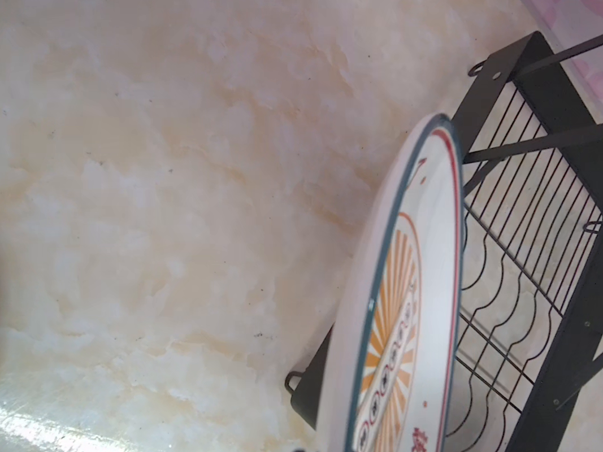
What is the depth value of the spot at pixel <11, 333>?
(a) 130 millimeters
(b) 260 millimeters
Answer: (b)
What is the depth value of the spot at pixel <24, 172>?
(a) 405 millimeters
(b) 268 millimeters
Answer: (b)
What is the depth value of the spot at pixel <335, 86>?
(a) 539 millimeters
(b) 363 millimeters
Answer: (b)
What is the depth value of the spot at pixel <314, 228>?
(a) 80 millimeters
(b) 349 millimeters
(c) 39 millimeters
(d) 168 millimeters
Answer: (b)
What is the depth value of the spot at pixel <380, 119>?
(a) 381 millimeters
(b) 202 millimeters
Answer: (a)
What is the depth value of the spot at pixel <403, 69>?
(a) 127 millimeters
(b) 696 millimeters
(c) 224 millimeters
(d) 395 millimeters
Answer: (d)
